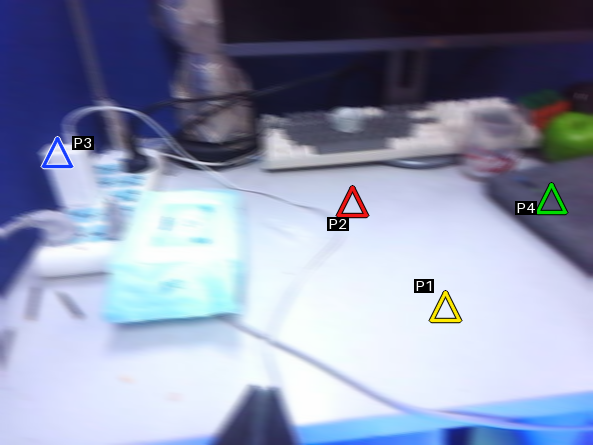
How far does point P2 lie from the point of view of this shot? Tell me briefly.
The depth is 0.585 m.
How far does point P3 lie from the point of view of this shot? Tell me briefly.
0.484 m, roughly.
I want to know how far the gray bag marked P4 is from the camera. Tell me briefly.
0.530 m or so.
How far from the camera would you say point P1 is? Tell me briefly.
Roughly 0.404 m.
